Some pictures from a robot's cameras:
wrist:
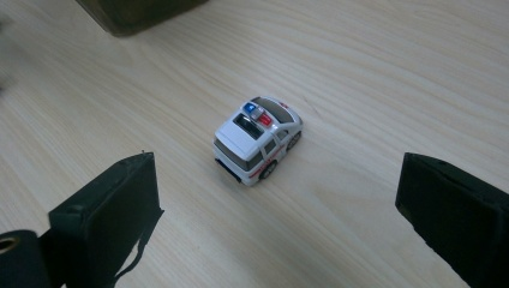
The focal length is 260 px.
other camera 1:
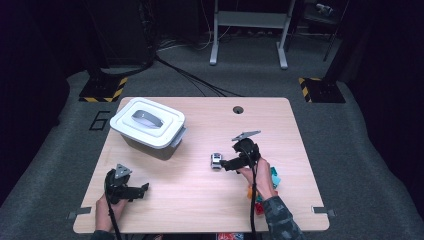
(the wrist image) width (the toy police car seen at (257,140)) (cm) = 6.0
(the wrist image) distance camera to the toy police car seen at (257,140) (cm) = 15.7
